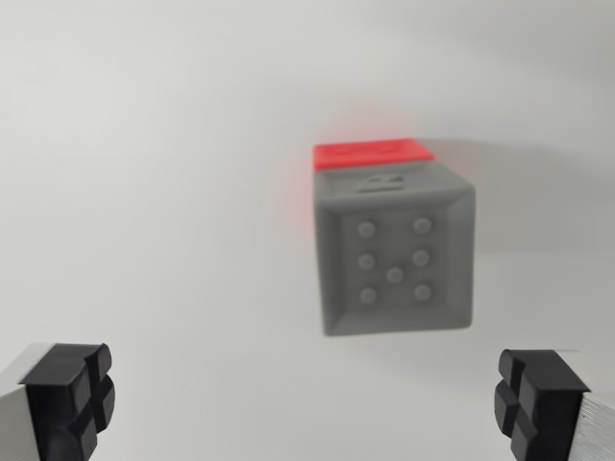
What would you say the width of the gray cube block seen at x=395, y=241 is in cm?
5.5 centimeters.

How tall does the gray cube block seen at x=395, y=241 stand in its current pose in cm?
10.5 centimeters.

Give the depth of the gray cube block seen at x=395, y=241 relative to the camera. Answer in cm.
17.3 centimeters.

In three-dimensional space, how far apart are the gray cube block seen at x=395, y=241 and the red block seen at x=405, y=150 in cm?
7.4 centimeters.

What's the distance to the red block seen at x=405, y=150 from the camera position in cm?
23.1 centimeters.

